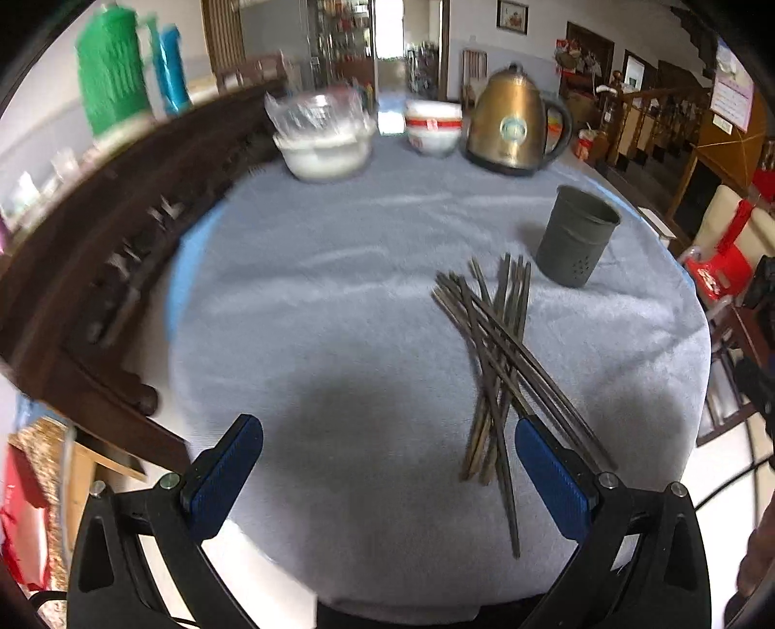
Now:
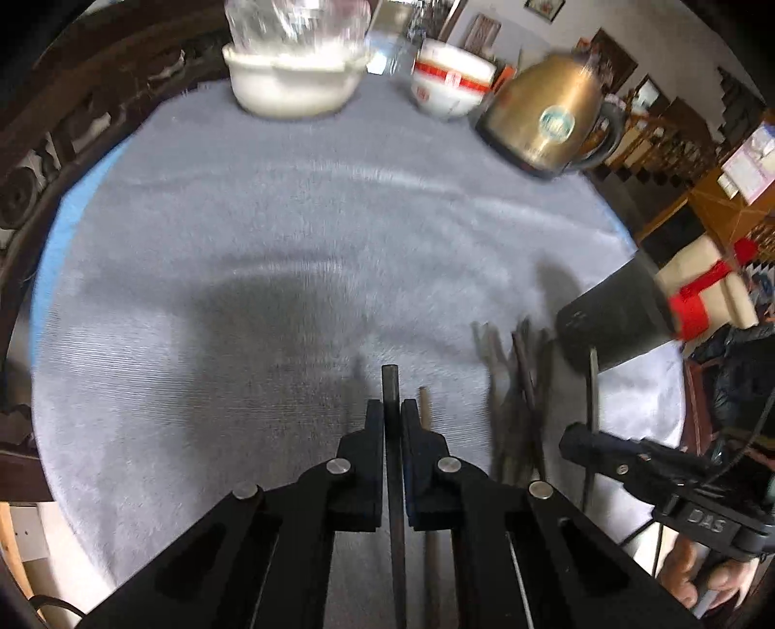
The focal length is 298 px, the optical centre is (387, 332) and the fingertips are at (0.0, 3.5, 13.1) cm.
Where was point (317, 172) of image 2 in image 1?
[356, 205]
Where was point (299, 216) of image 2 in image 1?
[349, 227]
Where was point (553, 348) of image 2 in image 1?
[530, 267]
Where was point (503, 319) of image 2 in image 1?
[489, 258]
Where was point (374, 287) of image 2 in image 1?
[399, 253]
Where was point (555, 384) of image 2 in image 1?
[536, 288]
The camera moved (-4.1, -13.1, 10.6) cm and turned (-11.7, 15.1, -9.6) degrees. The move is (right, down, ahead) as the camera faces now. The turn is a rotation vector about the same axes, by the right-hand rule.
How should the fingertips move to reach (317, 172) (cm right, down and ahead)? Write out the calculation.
Same point in image 1: (356, 205)
Lens distortion: too large to triangulate
Depth ≈ 23.3 cm
Right of the camera ≈ -6.2 cm
Down from the camera ≈ -14.3 cm
Offset = (right, down, depth) - fingertips = (-6.2, -14.3, 23.3) - (0.0, 3.5, 13.1) = (-6.2, -17.8, 10.2) cm
Between the fingers? no
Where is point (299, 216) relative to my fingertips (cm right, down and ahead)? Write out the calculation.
Same point in image 1: (349, 227)
Lens distortion: small
With the camera's turn undone = (349, 227) rotated by (11.7, -15.1, 9.6) degrees = (283, 128)
Shift in y = 128 - 216 = -88 px
Pixels from centre = 128 - 332 = -204 px
Depth = (focal length * move down - pixels from centre * move ahead) / shift = (298 * (-13.1) - (-204) * 10.6) / (-88) = (-3903.8 - (-2162.4)) / (-88) = -1741.4 / (-88) = 19.8 cm
Right of the camera ≈ -6.4 cm
Down from the camera ≈ -8.4 cm
Offset = (right, down, depth) - fingertips = (-6.4, -8.4, 19.8) - (0.0, 3.5, 13.1) = (-6.4, -11.9, 6.7) cm
Between the fingers? no
